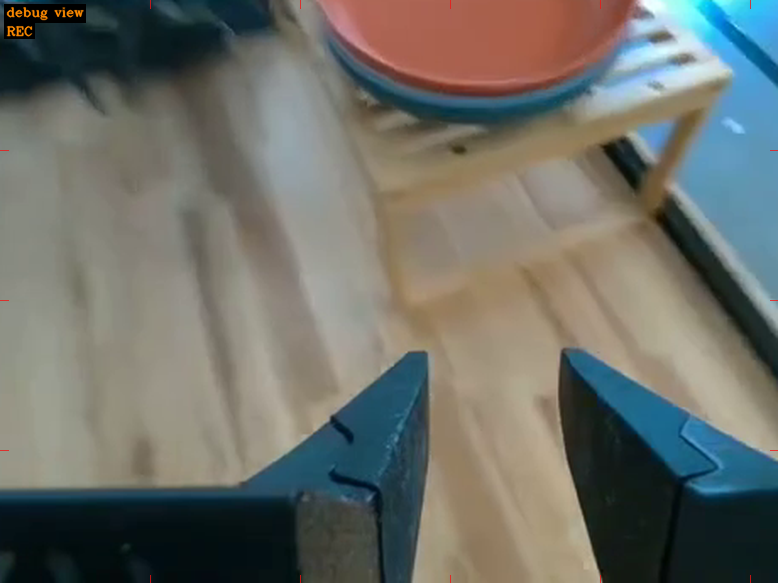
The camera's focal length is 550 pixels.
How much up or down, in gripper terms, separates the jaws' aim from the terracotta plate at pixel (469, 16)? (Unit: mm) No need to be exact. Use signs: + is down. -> -91
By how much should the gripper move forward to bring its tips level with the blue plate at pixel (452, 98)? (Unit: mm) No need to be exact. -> 213
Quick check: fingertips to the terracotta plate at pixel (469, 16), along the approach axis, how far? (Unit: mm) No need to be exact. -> 287
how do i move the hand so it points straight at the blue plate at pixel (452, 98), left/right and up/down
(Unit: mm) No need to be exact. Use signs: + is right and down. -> [-7, -44]
